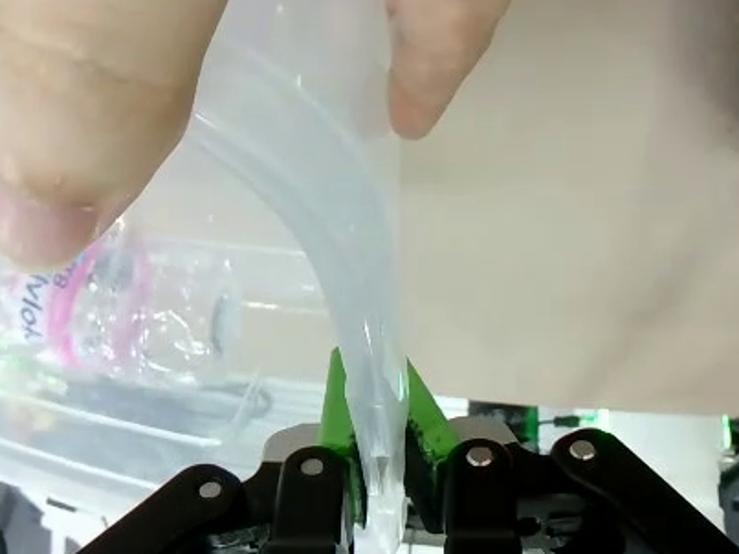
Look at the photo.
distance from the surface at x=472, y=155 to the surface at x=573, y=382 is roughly 224 mm
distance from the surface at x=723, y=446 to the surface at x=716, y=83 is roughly 470 mm
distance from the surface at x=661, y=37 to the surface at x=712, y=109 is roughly 50 mm
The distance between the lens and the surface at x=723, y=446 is 605 mm.
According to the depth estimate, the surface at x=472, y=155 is 328 mm from the camera.
